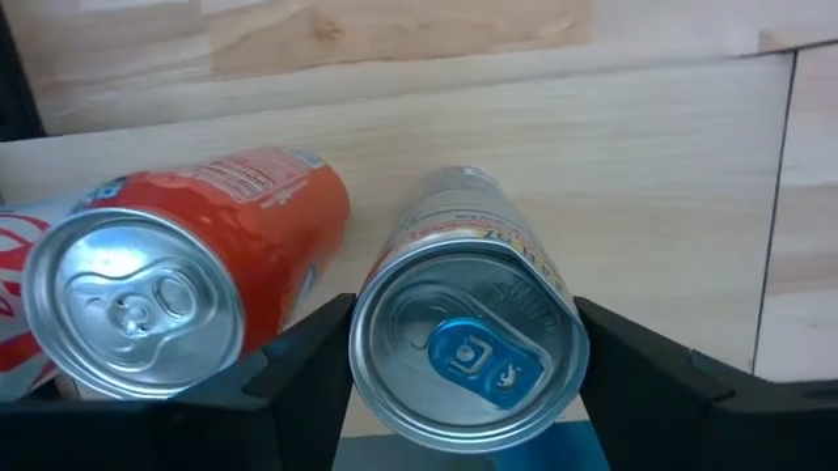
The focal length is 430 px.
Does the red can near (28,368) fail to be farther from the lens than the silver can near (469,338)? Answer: No
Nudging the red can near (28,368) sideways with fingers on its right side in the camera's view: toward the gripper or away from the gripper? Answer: Away from the gripper
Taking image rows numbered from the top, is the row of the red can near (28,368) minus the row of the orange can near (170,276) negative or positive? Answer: Positive
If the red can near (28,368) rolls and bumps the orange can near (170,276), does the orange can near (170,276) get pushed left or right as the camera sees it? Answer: Right
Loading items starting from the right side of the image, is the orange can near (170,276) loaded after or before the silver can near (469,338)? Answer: After
